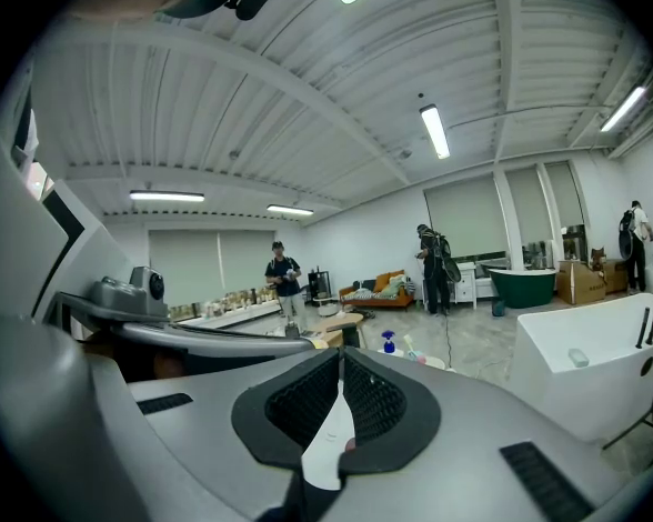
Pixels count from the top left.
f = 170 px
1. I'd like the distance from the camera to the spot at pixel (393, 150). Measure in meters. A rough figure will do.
2.3 m
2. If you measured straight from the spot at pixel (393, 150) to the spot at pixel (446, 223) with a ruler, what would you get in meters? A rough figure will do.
1.9 m
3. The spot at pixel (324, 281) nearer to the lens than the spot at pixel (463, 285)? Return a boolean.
False
